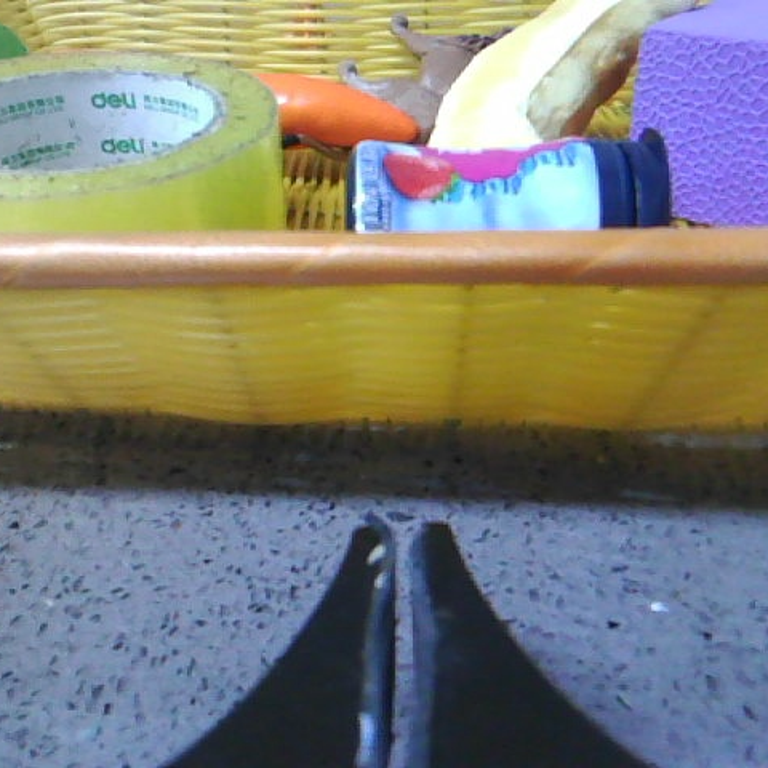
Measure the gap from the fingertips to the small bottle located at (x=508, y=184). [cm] 11.5 cm
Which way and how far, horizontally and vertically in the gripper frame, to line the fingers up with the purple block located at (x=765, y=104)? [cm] right by 11.3 cm, up by 6.1 cm
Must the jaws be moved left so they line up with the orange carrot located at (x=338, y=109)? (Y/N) Y
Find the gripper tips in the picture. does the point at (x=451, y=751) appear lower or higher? lower
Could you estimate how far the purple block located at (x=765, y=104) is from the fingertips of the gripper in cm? 19.7 cm
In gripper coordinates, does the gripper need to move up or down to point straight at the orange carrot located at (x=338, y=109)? up
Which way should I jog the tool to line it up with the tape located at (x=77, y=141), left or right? left
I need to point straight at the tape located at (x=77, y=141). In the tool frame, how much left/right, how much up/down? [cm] left by 10.2 cm, up by 4.9 cm
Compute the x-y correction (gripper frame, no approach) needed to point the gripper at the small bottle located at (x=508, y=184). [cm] right by 3.0 cm, up by 4.5 cm
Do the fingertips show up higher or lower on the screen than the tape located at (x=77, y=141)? lower
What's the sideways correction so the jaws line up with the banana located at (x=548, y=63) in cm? right by 5.6 cm
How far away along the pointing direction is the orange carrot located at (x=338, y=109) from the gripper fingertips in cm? 21.0 cm
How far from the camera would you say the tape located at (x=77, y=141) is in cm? 26.0 cm
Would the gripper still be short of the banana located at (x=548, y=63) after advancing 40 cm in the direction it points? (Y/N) N
